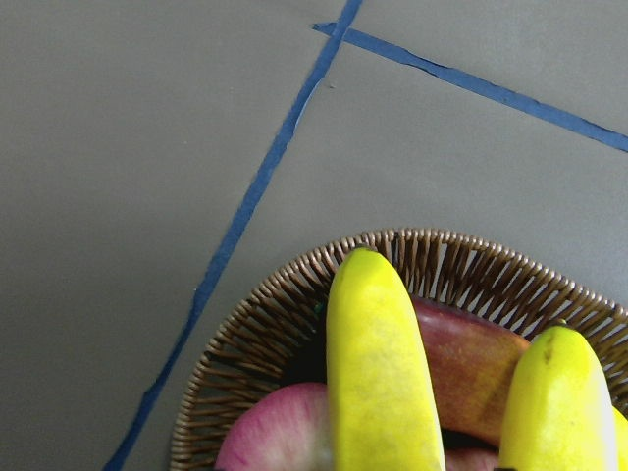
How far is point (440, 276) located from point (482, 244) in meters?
0.027

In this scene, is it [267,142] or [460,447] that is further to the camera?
[267,142]

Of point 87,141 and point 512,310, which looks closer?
point 512,310

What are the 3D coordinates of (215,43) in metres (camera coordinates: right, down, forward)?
(-0.067, -0.128, 0.304)

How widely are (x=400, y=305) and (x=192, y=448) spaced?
0.426 ft

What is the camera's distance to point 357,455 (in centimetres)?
15.6

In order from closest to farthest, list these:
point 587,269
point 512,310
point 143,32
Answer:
point 512,310 → point 587,269 → point 143,32

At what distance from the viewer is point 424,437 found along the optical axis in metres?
0.157

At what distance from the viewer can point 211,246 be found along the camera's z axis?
0.924 ft

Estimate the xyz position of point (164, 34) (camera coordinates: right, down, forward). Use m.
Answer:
(-0.102, -0.135, 0.308)

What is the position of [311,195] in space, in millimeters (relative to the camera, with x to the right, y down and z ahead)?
(-2, -24, 282)

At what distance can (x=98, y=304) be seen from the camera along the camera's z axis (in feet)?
0.924

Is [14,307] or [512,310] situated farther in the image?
[14,307]

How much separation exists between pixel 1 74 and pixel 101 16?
80mm

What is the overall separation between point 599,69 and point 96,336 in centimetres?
35.2

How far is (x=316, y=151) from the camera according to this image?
0.286 m

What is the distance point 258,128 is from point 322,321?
0.436 ft

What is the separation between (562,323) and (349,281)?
0.373 feet

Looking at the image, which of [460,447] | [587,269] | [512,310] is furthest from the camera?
[587,269]

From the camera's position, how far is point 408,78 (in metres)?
0.289

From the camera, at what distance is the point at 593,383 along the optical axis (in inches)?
6.88

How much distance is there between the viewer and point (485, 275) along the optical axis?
0.229 metres

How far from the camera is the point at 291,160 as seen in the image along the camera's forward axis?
0.286 metres
